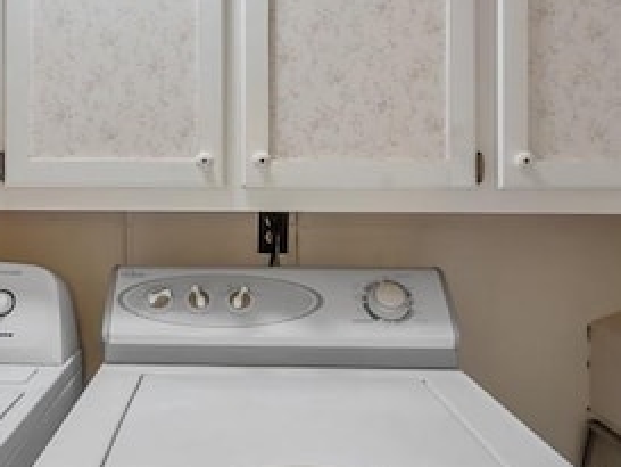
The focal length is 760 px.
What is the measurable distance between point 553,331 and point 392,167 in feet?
2.28

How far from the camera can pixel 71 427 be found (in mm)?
1120

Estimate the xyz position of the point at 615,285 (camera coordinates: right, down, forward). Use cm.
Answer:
(68, 12, 189)

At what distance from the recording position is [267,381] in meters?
1.42

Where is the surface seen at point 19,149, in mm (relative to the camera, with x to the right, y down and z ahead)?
(-559, -162, 1394)

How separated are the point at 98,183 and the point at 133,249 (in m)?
0.40

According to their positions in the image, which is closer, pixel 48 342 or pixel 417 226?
pixel 48 342

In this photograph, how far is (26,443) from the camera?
1160 millimetres

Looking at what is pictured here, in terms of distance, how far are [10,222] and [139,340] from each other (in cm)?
51

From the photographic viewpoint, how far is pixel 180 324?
5.06ft

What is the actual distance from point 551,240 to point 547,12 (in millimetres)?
604

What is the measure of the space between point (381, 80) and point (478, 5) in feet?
0.73

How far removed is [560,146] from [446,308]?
388 millimetres

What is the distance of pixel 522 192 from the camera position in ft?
4.88

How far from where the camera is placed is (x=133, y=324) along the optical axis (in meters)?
1.53

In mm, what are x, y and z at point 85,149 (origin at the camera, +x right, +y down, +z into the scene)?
(-432, -161, 1408)

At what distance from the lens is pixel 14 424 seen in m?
1.13

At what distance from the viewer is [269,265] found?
179cm

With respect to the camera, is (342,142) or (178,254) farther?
(178,254)

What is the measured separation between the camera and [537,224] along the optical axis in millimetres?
1871

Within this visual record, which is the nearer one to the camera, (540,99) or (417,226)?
(540,99)
